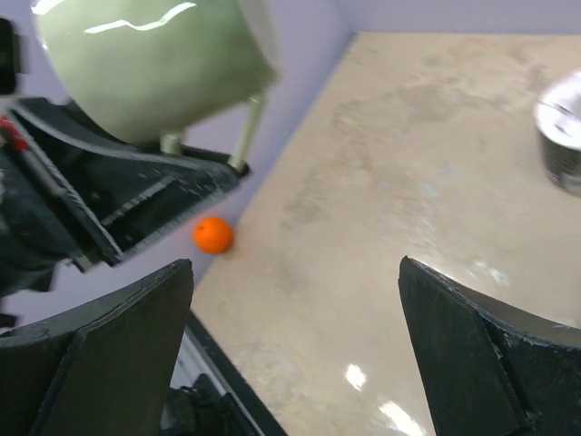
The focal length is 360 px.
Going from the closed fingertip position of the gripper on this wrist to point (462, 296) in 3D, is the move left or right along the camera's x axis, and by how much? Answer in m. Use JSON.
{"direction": "right", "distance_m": 0.047}

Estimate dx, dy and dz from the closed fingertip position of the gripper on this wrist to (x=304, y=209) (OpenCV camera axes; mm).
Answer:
(14, -44, 521)

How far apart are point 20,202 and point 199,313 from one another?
57.8 centimetres

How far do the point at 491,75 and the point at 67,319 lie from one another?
635mm

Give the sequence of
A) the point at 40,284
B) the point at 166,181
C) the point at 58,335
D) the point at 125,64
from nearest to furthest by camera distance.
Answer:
the point at 58,335, the point at 125,64, the point at 166,181, the point at 40,284

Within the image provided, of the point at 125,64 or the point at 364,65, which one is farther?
the point at 364,65

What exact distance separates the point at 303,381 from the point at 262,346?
10.2cm

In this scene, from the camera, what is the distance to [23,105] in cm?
17.6

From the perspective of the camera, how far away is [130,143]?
0.606 feet

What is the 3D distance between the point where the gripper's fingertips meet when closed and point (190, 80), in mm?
92

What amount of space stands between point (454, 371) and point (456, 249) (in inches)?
16.54

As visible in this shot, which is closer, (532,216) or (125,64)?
(125,64)

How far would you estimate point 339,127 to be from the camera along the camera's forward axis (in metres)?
0.700

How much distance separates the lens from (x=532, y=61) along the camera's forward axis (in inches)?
20.34

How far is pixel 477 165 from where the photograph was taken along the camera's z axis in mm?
506

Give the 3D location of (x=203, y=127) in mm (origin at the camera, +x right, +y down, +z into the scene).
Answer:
(-178, -181, 674)

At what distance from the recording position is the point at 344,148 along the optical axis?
670mm

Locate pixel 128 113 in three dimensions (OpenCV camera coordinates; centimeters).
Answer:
(-7.8, -5.1, 16.4)

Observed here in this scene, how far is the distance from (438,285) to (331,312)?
1.510 feet

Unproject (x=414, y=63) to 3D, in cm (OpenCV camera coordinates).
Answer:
(21.4, -29.4, 64.9)

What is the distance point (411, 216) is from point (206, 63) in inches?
17.44

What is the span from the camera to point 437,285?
109mm

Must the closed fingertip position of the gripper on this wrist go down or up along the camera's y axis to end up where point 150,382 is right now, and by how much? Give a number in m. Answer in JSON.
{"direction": "down", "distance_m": 0.030}

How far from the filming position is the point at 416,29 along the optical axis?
0.671 meters

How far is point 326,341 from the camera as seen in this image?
0.540m

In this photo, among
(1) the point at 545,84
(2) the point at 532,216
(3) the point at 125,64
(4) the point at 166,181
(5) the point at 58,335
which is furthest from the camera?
(1) the point at 545,84

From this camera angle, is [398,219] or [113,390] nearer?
[113,390]
